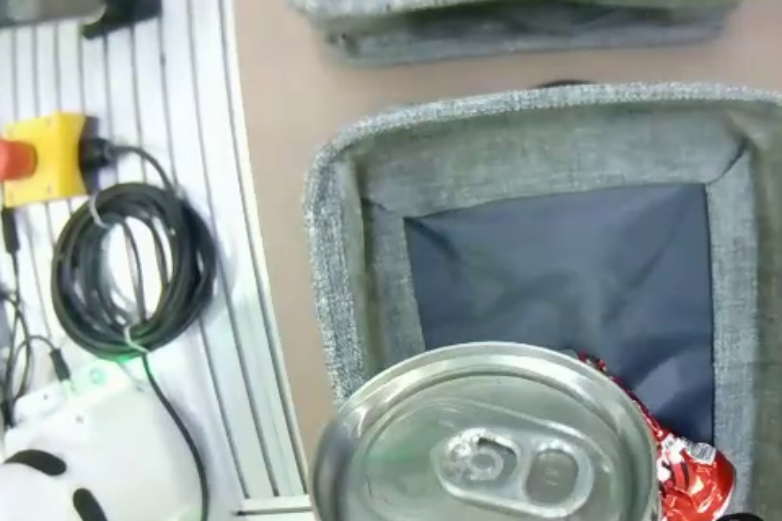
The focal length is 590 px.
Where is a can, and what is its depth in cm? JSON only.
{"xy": [486, 479], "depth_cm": 10.3}
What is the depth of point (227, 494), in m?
0.499
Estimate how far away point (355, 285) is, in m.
0.248
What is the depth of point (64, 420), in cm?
38.2
